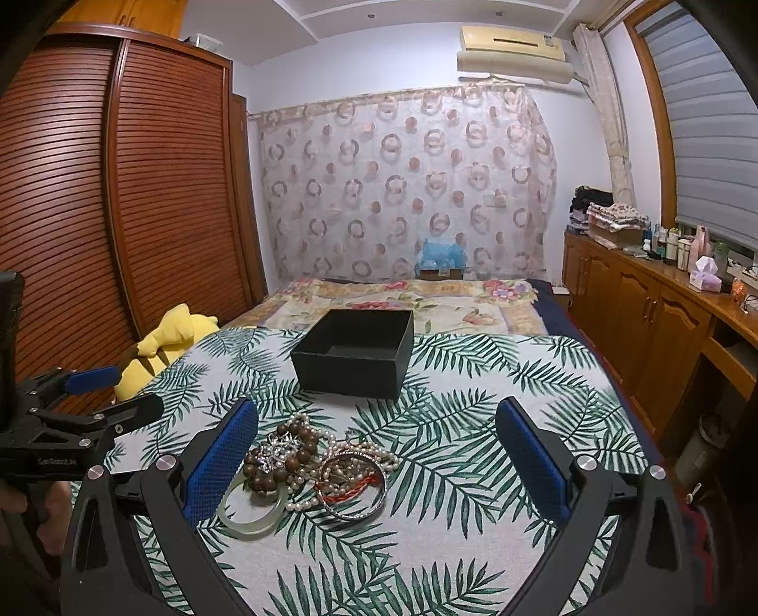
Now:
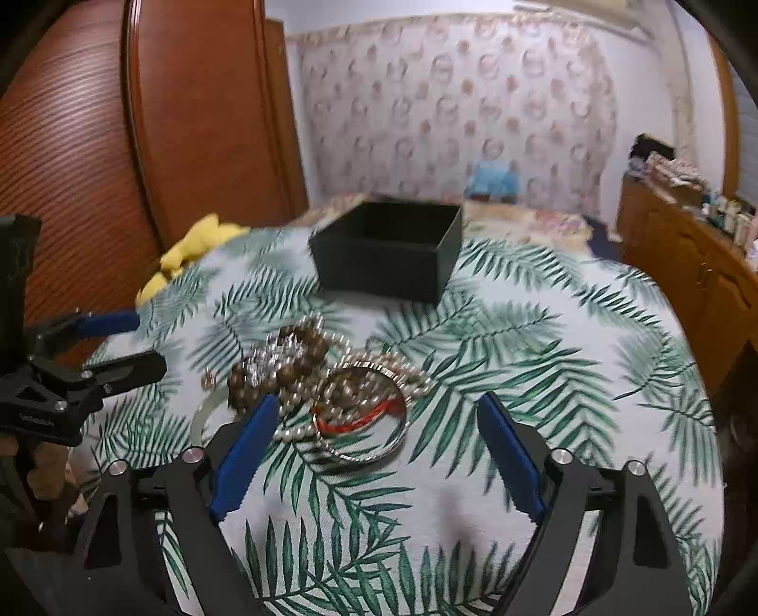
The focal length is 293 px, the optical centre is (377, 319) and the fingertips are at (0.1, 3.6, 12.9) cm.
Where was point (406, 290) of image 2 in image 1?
[372, 391]
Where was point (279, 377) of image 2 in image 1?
[287, 466]
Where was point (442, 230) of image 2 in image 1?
[398, 338]
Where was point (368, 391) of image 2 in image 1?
[354, 471]
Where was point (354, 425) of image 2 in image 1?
[347, 495]
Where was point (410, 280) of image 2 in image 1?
[374, 383]
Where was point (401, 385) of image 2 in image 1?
[377, 464]
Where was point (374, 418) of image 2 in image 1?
[361, 488]
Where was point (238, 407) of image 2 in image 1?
[255, 489]
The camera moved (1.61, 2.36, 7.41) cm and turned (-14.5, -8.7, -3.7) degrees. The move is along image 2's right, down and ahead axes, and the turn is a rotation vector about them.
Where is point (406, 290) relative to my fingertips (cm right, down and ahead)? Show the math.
Same point in image 1: (372, 391)
Lens distortion: small
Without the rotation = (372, 391) rotated by (14.5, 8.7, 3.7) degrees = (414, 317)
Parallax in y = 317 − 290 = 27 px
Pixels from centre = 317 − 319 = -2 px
Depth = (focal length × move down − pixels from centre × move ahead) / parallax = (293 × 2.36 − (-2) × 7.41) / 27 = (691.48 − (-14.82)) / 27 = 706.3 / 27 = 26.2 cm
Right of the camera = (x − centre x) × depth / focal length = (406 − 377) × 26.2 / 293 = 2.6 cm
Down from the camera = (y − centre y) × depth / focal length = (290 − 319) × 26.2 / 293 = -2.6 cm
From the fingertips = (right, down, depth) − fingertips = (2.6, -2.6, 26.2) − (0.1, 3.6, 12.9) = (2.5, -6.2, 13.3) cm
Between the fingers? no
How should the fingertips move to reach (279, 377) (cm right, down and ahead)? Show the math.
Same point in image 1: (287, 466)
Lens distortion: too large to triangulate
Depth by eye ≈ 18.0 cm
Right of the camera ≈ -6.4 cm
Down from the camera ≈ 3.8 cm
From the fingertips = (right, down, depth) − fingertips = (-6.4, 3.8, 18.0) − (0.1, 3.6, 12.9) = (-6.5, 0.2, 5.1) cm
Between the fingers? no
